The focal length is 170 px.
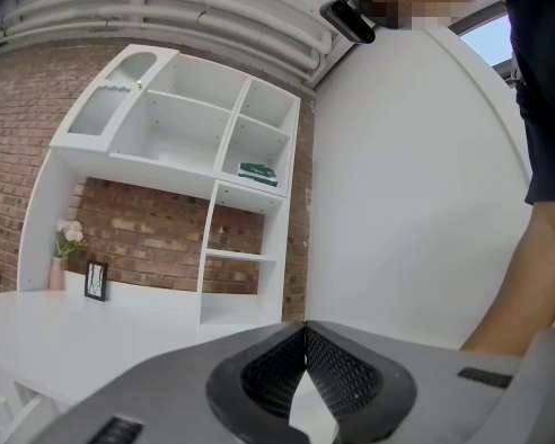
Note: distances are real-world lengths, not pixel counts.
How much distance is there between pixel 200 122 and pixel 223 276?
0.773 meters

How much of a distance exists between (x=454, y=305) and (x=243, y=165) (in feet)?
2.996

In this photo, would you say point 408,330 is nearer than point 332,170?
Yes

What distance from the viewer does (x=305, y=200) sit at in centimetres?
116.5

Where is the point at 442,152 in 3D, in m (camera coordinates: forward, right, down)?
(0.423, 0.580, -0.269)

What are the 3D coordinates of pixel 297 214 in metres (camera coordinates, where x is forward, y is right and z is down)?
(1.115, 0.129, -0.049)

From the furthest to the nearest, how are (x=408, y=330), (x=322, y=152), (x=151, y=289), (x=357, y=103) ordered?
(x=322, y=152) → (x=357, y=103) → (x=151, y=289) → (x=408, y=330)

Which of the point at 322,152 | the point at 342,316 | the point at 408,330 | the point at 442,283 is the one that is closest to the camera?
the point at 442,283

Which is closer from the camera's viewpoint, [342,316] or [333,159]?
[342,316]

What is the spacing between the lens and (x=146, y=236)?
739 millimetres

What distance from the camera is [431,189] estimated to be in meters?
0.454

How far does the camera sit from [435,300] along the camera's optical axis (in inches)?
14.40

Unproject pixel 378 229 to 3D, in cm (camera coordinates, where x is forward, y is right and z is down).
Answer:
(63.9, 42.5, 2.7)

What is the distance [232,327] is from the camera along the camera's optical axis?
505mm

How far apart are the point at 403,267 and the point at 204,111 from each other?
1053 millimetres

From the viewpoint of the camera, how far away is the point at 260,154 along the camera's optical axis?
3.191 feet

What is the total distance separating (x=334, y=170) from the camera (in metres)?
0.998

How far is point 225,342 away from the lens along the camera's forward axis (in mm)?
72

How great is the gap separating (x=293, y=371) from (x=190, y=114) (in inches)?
37.89

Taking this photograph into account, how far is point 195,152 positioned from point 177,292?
688 mm

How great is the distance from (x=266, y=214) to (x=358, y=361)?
2.775 ft

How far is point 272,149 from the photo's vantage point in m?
0.916

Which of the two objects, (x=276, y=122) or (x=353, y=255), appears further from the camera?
(x=276, y=122)
